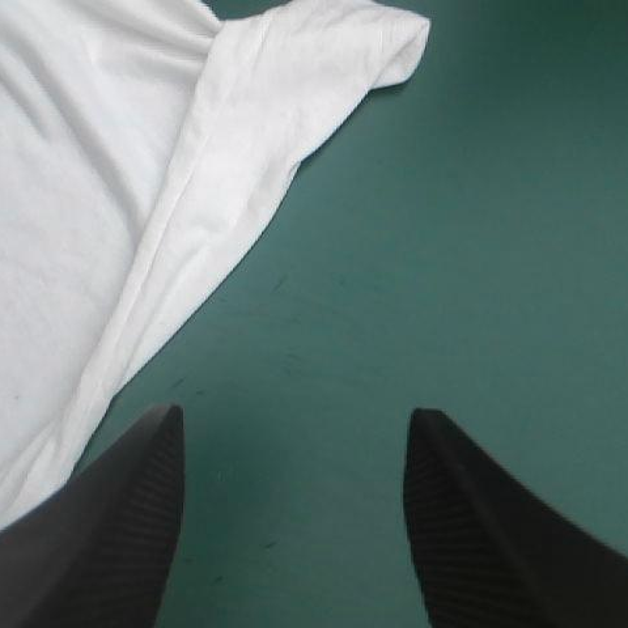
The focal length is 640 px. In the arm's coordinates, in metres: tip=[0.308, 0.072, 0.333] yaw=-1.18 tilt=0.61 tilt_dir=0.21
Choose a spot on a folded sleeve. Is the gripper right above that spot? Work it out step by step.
Folded sleeve: at (331, 67)
Spot straight below the gripper: (232, 445)
Gap right in the picture ≈ 0.054 m
Gap up in the picture ≈ 0.242 m
Picture right, in the arm's axes = (cos(yaw), sin(yaw)) = (cos(-1.18), sin(-1.18)) = (0.381, -0.925)
Picture up, in the arm's axes = (-sin(yaw), cos(yaw)) = (0.925, 0.381)
Move = gap right × picture right + gap up × picture up = 0.054 × (0.381, -0.925) + 0.242 × (0.925, 0.381) = (0.244, 0.042) m
New position = tip + move = (0.308, 0.072) + (0.244, 0.042) = (0.552, 0.114) m
Distance to move = √(0.244² + 0.042²) = 0.248 m
Lined up (within 0.02 m)? 0.248 ≥ 0.02, so no
